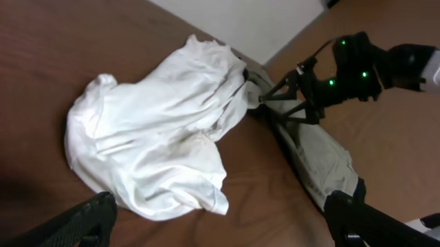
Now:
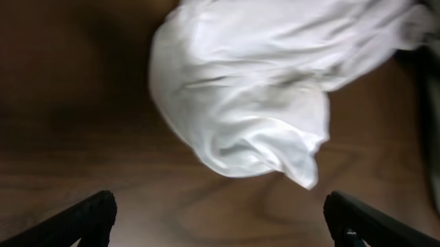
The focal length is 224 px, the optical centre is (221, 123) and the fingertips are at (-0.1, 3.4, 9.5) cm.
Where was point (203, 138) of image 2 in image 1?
[127, 190]
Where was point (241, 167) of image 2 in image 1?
[166, 211]
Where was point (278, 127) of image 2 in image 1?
[187, 173]
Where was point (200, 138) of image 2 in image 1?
[124, 189]
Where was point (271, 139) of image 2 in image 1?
[185, 183]
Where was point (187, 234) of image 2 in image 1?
out of view
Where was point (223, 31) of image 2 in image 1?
[124, 108]
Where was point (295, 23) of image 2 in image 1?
[176, 98]
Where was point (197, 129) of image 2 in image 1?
[121, 183]
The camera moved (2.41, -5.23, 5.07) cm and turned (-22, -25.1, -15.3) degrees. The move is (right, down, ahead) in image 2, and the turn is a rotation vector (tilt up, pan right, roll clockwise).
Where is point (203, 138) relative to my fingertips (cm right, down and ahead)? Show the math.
Same point in image 1: (127, 190)
Lens distortion: small
With the camera's turn undone = (127, 190) rotated by (22, 25.1, 15.3) degrees = (229, 88)
Shift in y = 88 - 138 = -50 px
Pixels from centre = 88 - 123 = -35 px
Depth = (focal length × move down - pixels from centre × move ahead) / shift = (224 × (-5.23) - (-35) × 5.07) / (-50) = (-1171.52 - (-177.45)) / (-50) = -994.07 / (-50) = 19.9 cm
Right of the camera = (x - centre x) × depth / focal length = (203 - 221) × 19.9 / 224 = -1.6 cm
Down from the camera = (y - centre y) × depth / focal length = (138 - 123) × 19.9 / 224 = 1.3 cm
From the fingertips = (right, down, depth) - fingertips = (-1.6, 1.3, 19.9) - (-0.1, 3.4, 9.5) = (-1.5, -2.1, 10.4) cm
Between the fingers? no
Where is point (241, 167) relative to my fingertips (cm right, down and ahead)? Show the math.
Same point in image 1: (166, 211)
Lens distortion: small
With the camera's turn undone = (166, 211) rotated by (22, 25.1, 15.3) degrees = (258, 117)
Shift in y = 117 - 167 = -50 px
Pixels from centre = 117 - 123 = -6 px
Depth = (focal length × move down - pixels from centre × move ahead) / shift = (224 × (-5.23) - (-6) × 5.07) / (-50) = (-1171.52 - (-30.42)) / (-50) = -1141.1 / (-50) = 22.8 cm
Right of the camera = (x - centre x) × depth / focal length = (241 - 221) × 22.8 / 224 = 2.0 cm
Down from the camera = (y - centre y) × depth / focal length = (167 - 123) × 22.8 / 224 = 4.5 cm
From the fingertips = (right, down, depth) - fingertips = (2.0, 4.5, 22.8) - (-0.1, 3.4, 9.5) = (2.1, 1.1, 13.3) cm
Between the fingers? no
